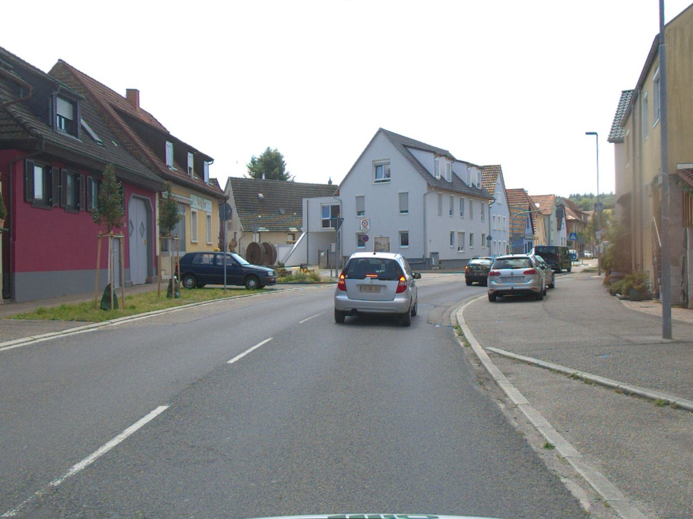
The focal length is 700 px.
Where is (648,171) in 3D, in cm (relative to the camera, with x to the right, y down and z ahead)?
(966, -269, 2237)

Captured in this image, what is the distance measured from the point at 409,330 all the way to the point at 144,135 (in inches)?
947

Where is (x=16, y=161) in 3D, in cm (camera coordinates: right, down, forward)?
(-925, -263, 1961)

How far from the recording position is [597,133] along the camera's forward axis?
1643 inches

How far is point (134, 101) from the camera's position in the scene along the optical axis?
40473mm

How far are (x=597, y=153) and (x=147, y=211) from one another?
26.2 meters

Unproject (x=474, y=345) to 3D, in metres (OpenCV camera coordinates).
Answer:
(2.24, 1.44, 12.24)

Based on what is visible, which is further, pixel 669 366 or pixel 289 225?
pixel 289 225

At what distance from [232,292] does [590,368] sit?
656 inches

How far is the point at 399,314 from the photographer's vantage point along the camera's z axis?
15.6 meters

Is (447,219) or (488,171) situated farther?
(488,171)

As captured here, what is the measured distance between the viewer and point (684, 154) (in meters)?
17.9

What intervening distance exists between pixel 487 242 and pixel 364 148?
1302cm

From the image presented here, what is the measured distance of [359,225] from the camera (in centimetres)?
5740

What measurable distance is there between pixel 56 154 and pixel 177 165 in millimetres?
16967

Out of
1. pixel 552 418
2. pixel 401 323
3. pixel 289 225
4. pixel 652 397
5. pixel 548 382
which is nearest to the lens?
pixel 552 418

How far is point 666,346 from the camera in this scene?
1056cm

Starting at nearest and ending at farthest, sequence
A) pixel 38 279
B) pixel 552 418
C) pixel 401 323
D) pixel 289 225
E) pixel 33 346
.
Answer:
pixel 552 418
pixel 33 346
pixel 401 323
pixel 38 279
pixel 289 225

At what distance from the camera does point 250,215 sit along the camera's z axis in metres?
77.7

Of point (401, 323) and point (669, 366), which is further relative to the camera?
point (401, 323)

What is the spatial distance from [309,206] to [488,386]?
6264cm

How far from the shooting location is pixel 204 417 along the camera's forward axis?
6.72 metres

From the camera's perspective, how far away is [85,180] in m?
24.4
